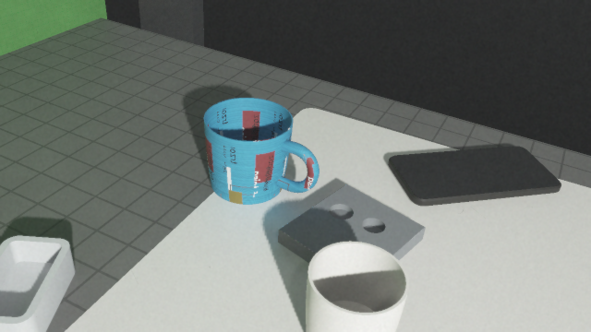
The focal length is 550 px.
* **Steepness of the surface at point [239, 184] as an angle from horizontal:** 85°
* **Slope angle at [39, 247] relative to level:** 90°
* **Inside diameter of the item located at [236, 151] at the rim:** 73 mm
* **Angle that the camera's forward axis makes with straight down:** 56°
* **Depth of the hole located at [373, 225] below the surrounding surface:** 8 mm
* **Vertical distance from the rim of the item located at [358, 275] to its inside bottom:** 52 mm
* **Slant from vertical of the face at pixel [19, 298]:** 90°
